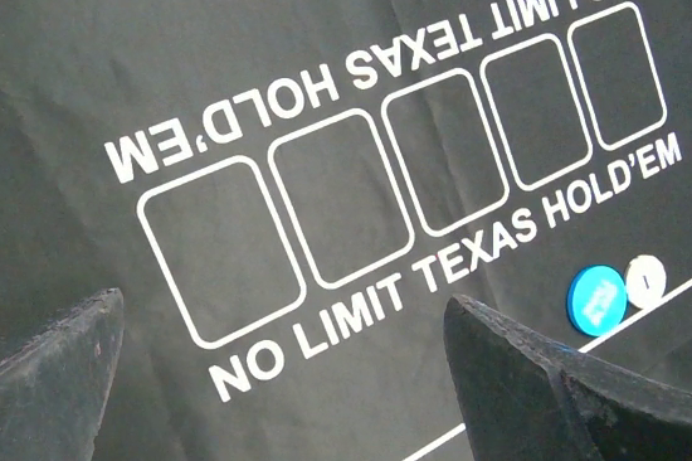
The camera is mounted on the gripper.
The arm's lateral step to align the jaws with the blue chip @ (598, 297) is 8.7 inches to the right.
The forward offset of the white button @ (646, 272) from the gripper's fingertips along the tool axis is 6.2 inches.
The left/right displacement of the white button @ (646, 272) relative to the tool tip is 10.6 inches to the right.
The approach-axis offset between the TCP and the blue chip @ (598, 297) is 5.2 inches.
